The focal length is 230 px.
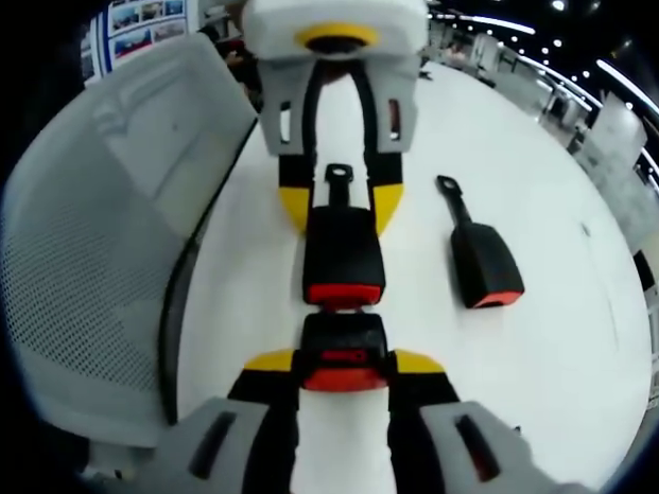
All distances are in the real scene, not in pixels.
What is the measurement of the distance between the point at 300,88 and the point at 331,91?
0.379 meters

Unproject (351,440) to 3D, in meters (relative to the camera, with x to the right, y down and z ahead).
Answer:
(0.013, 0.121, 0.101)

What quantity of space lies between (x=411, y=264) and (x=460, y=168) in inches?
7.30

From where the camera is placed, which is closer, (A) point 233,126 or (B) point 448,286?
(B) point 448,286

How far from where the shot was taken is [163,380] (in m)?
0.119

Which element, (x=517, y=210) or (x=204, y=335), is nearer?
(x=204, y=335)

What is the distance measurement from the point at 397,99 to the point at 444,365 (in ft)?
0.577

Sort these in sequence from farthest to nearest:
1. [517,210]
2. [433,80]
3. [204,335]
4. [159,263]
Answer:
[433,80]
[517,210]
[159,263]
[204,335]

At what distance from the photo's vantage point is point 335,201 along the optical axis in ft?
0.646

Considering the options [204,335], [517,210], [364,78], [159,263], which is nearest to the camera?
[364,78]

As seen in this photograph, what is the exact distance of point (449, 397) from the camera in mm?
58

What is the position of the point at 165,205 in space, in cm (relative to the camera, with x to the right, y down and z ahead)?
(-15.3, -4.0, 16.6)

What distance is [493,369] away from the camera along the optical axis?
121 millimetres

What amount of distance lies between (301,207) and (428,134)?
0.277m

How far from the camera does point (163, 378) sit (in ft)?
0.392

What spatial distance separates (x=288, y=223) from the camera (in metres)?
0.191

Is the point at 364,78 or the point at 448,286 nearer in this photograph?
the point at 364,78

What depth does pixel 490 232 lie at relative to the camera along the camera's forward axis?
0.522 feet

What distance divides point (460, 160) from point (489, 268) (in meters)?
0.204

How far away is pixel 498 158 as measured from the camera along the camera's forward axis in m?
0.294

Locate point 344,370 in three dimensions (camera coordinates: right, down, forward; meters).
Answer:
(0.007, 0.065, 0.105)

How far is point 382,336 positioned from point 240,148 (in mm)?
289

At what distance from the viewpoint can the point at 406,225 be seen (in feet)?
0.635
